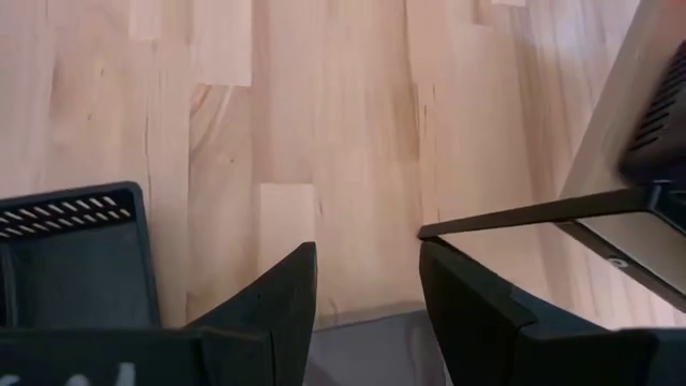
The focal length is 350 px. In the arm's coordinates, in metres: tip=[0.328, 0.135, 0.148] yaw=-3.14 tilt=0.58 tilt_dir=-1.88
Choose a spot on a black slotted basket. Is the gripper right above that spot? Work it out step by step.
Black slotted basket: at (77, 277)
Spot straight below the gripper: (313, 259)
Error right in the picture ≈ -0.157 m
Error up in the picture ≈ -0.013 m
Picture right, in the arm's axes = (cos(yaw), sin(yaw)) = (cos(-3.14), sin(-3.14)) = (-1.000, -0.002)
Picture up, in the arm's axes = (-sin(yaw), cos(yaw)) = (0.002, -1.000)
Move = error right × picture right + error up × picture up = -0.157 × (-1.000, -0.002) + (-0.013) × (0.002, -1.000) = (0.157, 0.013) m
Goal = tip + move = (0.328, 0.135) + (0.157, 0.013) = (0.485, 0.148) m
Length of the move = √(0.157² + 0.013²) = 0.158 m
Lined up (within 0.02 m)? 0.158 ≥ 0.02, so no
